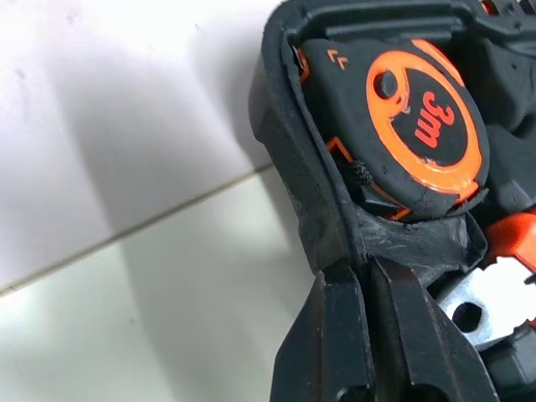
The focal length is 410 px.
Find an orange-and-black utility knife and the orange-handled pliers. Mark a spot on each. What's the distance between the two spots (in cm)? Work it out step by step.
Orange-and-black utility knife: pixel (397, 118), depth ≈ 10.3 cm
Orange-handled pliers: pixel (495, 299), depth ≈ 10.9 cm
Gap across the image ≈ 5.4 cm
Depth gap = 10.9 - 10.3 = 0.6 cm
Distance = sqrt(gap across the image^2 + depth gap^2) = sqrt(5.4^2 + 0.6^2) = 5.4 cm
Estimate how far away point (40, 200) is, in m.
0.105
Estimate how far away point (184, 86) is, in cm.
12.8
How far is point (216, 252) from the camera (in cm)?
11.8
